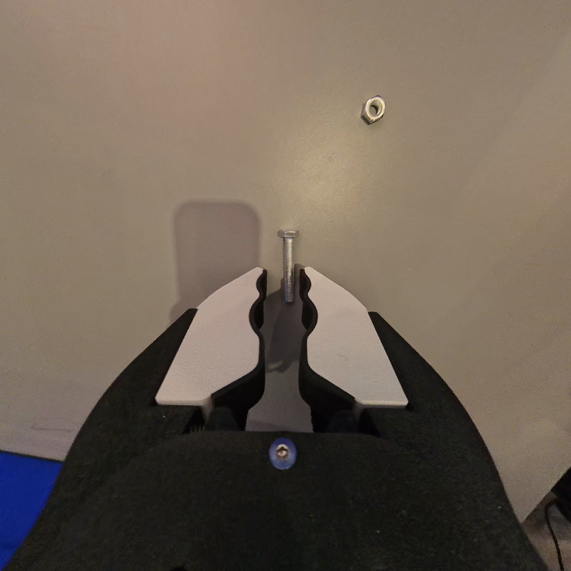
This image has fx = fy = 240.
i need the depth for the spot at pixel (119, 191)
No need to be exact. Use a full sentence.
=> From the lens, the spot at pixel (119, 191) is about 13cm away.
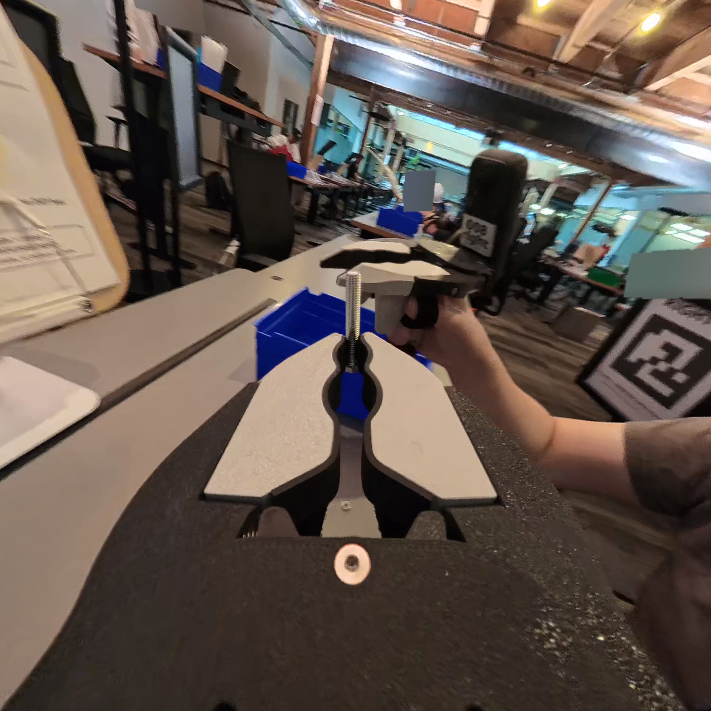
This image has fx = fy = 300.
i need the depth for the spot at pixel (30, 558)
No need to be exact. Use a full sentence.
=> From the lens, the spot at pixel (30, 558) is about 23cm away.
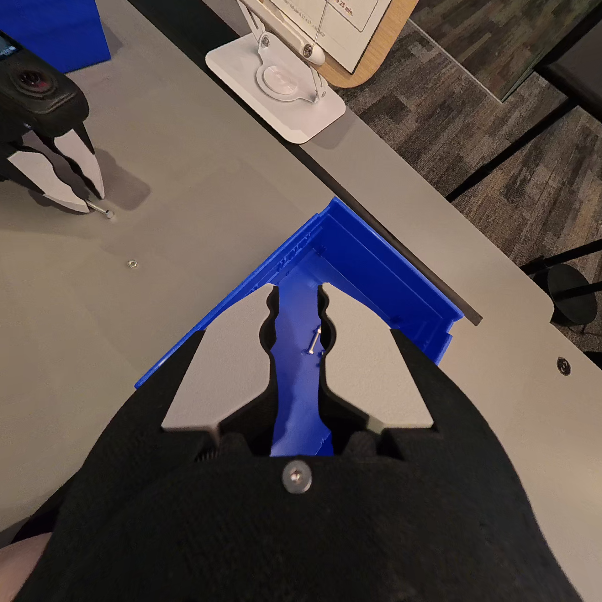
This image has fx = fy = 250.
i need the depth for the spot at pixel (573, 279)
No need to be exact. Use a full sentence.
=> From the lens, the spot at pixel (573, 279) is about 151cm away.
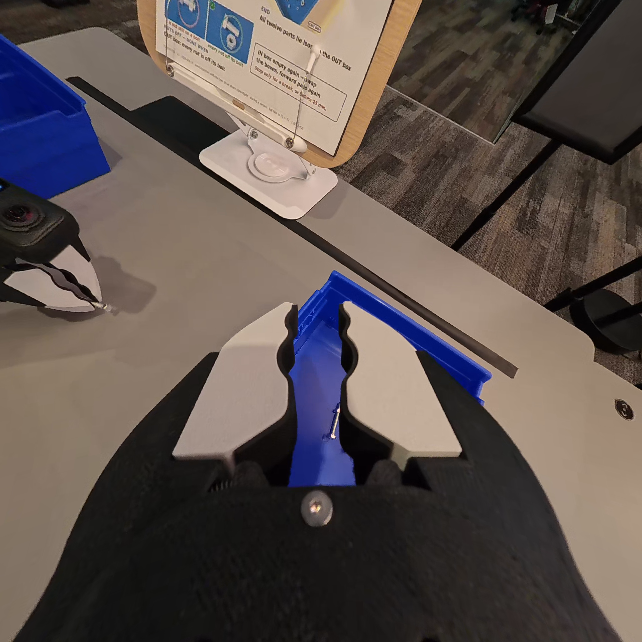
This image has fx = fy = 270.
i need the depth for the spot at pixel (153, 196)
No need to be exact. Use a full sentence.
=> From the lens, the spot at pixel (153, 196) is about 44cm away.
